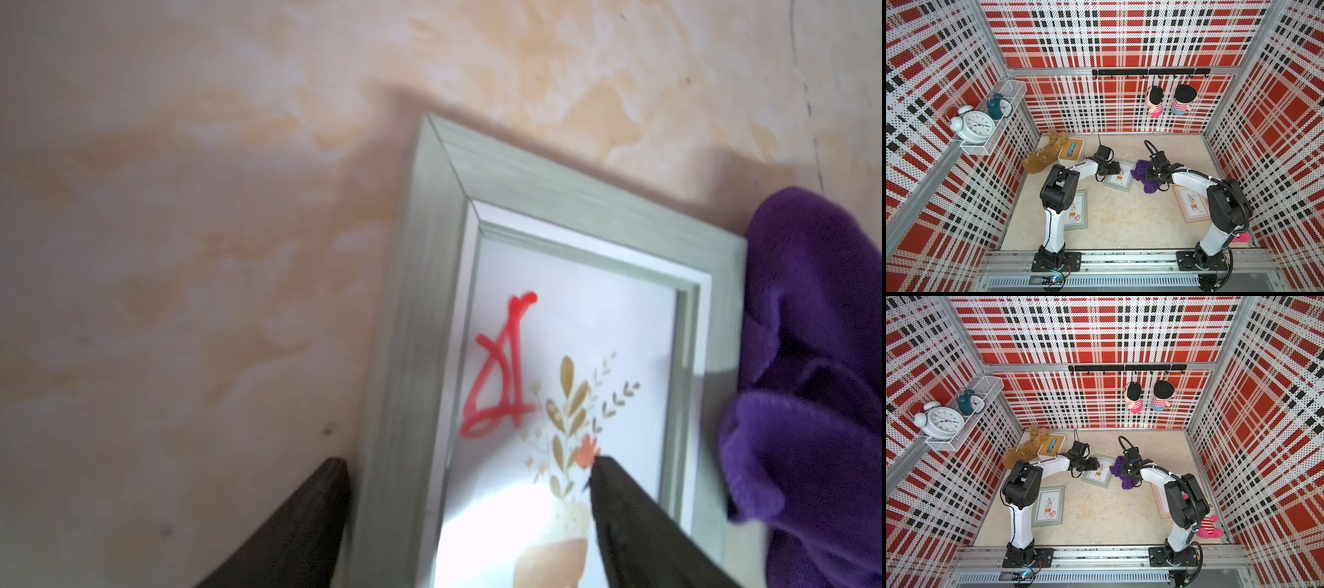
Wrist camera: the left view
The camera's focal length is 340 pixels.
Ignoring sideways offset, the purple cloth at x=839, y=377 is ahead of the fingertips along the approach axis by 46 millimeters.
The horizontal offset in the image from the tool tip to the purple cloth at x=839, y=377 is 157 millimeters right.
